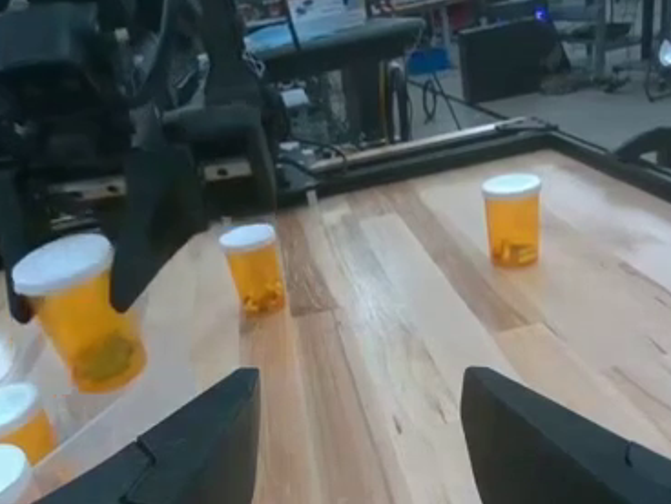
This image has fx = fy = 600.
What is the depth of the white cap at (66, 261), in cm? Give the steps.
Physical size ≈ 4.4 cm
Edges: (13, 283), (110, 244)
Apparent size = √((110 - 13)² + (283 - 244)²) = 105 px
Depth = focal length · physical size / apparent size = 600 · 4.4 / 105 = 25.1 cm
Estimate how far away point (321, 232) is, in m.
0.64
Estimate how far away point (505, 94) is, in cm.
406.4
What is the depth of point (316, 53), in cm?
117.1
